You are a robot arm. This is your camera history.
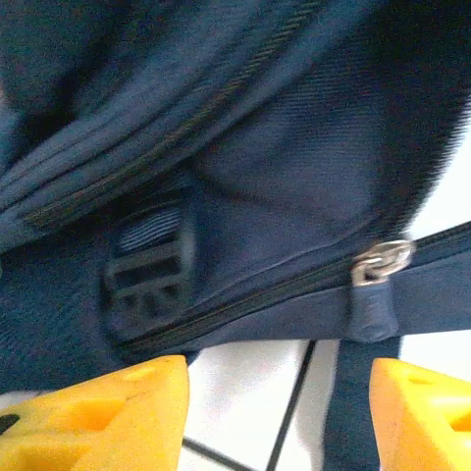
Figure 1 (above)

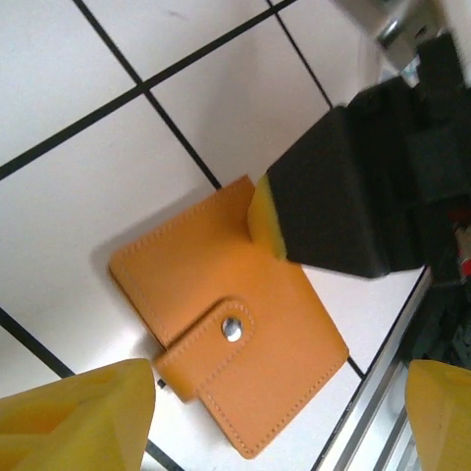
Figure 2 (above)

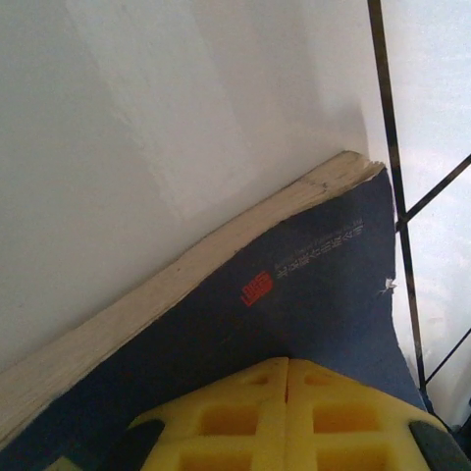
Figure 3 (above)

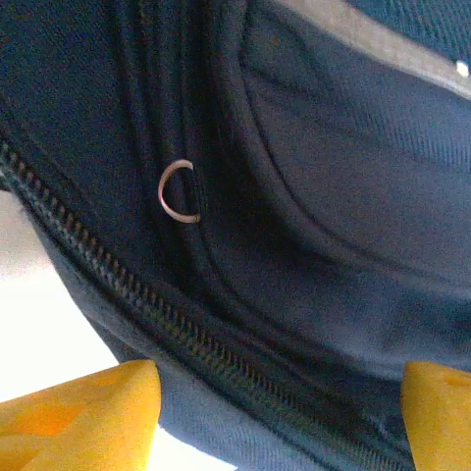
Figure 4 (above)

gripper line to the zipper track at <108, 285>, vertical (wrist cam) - up: 0.023 m
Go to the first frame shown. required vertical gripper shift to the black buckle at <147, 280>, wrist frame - up: 0.012 m
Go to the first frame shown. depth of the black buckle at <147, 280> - 0.111 m
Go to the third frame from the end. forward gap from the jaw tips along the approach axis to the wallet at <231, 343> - 0.063 m
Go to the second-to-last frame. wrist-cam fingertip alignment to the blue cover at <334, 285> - right: 0.013 m; up: 0.023 m
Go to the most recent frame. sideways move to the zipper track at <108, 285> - left: 0.039 m
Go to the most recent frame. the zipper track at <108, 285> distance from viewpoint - 0.088 m
